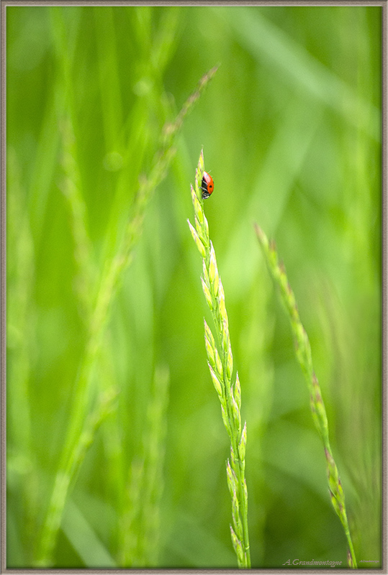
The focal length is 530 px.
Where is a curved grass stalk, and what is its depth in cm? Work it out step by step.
Pixel: (222, 372)
Edge pixels: (202, 151), (248, 565)
Size in the image = √((248 - 202)² + (565 - 151)²) = 417 px
True size ≈ 9.6 cm
Depth = focal length × true size / size in the image = 530 × 9.6 / 417 = 12.2 cm
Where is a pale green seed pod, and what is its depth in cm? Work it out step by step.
Pixel: (235, 411)
Edge pixels: (230, 387), (239, 434)
Size in the image = √((239 - 230)² + (434 - 387)²) = 48 px
True size ≈ 1.1 cm
Depth = focal length × true size / size in the image = 530 × 1.1 / 48 = 12.1 cm
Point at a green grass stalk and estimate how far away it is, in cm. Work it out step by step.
Pixel: (101, 326)
Edge pixels: (36, 563), (209, 71)
Size in the image = √((209 - 36)² + (563 - 71)²) = 522 px
True size ≈ 15.2 cm
Depth = focal length × true size / size in the image = 530 × 15.2 / 522 = 15.4 cm
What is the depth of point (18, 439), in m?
0.21
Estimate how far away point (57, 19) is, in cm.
20.6
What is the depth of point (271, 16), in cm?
22.0
